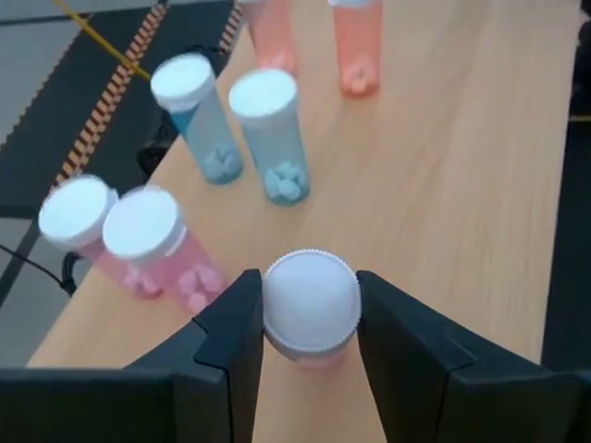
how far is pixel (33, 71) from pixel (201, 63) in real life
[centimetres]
251.1cm
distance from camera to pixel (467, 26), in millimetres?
245mm
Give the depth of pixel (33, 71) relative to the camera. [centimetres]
210.5cm
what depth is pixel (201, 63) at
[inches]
6.6in
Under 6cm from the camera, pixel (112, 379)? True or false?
true
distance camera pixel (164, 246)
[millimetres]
123mm
